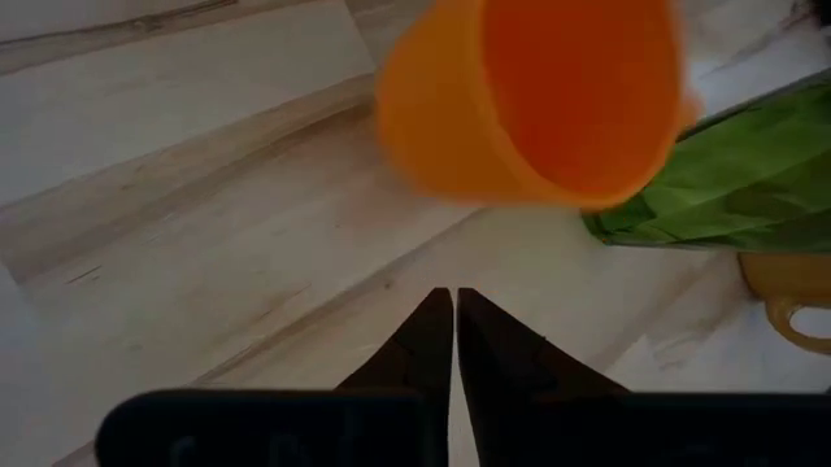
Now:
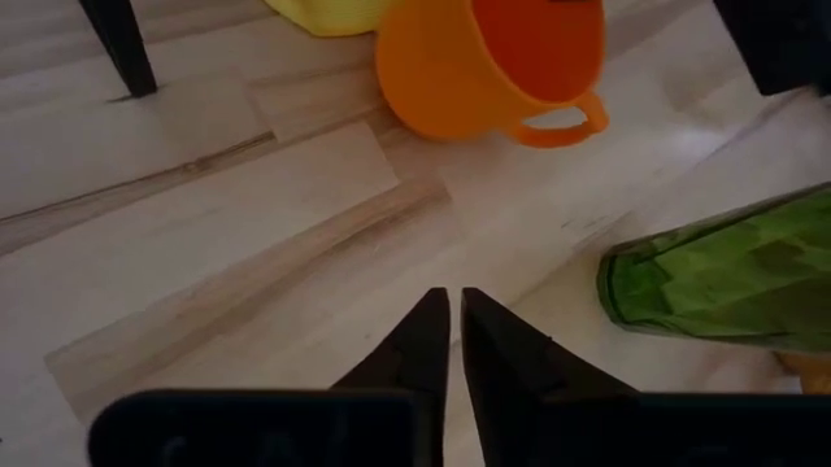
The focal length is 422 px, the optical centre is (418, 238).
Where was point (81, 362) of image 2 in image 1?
[18, 228]
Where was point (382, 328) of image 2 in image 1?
[355, 219]
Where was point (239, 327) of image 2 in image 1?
[199, 205]
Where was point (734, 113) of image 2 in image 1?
[735, 33]
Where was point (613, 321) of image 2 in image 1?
[593, 233]
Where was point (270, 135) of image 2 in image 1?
[234, 0]
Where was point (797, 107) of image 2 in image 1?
[798, 35]
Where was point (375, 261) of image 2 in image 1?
[349, 148]
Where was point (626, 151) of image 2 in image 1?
hidden
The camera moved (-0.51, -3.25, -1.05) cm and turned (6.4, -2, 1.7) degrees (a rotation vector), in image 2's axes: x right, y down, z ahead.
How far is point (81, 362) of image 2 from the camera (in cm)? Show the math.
Same point in image 1: (18, 228)
Lens distortion: small
Corrected for the turn = (18, 228) rotated by (-6.4, 2, -1.7) degrees = (44, 286)
Shift in y = 286 - 362 = -76 px
Pixels from centre = 286 - 238 = 48 px
Depth = (focal length * move down - pixels from centre * move ahead) / shift = (422 * (-3.25) - 48 * (-1.05)) / (-76) = (-1371.5 - (-50.4)) / (-76) = -1321.1 / (-76) = 17.4 cm
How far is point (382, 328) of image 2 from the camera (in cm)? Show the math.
Same point in image 1: (355, 219)
Lens distortion: small
Corrected for the turn = (355, 219) rotated by (-6.4, 2, -1.7) degrees = (370, 268)
Shift in y = 268 - 328 = -60 px
Pixels from centre = 268 - 238 = 30 px
Depth = (focal length * move down - pixels from centre * move ahead) / shift = (422 * (-3.25) - 30 * (-1.05)) / (-60) = (-1371.5 - (-31.5)) / (-60) = -1340 / (-60) = 22.3 cm
